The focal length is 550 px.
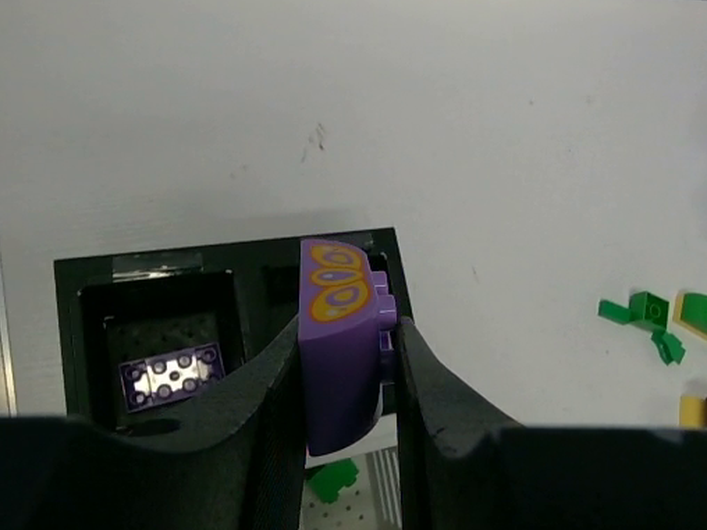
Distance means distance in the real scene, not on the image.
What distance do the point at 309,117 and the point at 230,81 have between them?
7.3 centimetres

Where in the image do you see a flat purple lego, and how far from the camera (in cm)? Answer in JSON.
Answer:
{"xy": [170, 376], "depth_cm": 35.7}

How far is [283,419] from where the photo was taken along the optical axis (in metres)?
0.099

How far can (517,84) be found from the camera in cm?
57.0

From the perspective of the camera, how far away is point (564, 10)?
0.620 metres

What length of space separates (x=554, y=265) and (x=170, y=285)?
0.377m

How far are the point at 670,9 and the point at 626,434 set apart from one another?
83.7 centimetres

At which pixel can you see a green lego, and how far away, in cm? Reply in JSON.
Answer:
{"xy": [333, 480], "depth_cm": 36.3}

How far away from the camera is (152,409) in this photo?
1.153 ft

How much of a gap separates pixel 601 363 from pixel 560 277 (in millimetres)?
94

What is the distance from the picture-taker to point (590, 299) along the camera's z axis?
53.7cm

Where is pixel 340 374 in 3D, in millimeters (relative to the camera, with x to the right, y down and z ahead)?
(-3, 25, 124)

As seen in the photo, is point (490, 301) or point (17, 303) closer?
point (17, 303)

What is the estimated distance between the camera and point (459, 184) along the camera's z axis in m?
0.519

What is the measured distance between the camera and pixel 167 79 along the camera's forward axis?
1.481ft

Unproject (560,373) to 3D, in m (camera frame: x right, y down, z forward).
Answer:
(0.195, 0.103, 0.506)

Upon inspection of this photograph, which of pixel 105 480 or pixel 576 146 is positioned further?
pixel 576 146

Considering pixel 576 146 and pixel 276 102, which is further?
pixel 576 146

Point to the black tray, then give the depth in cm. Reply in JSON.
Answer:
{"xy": [73, 271], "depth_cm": 27.7}

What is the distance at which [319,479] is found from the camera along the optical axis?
1.178ft
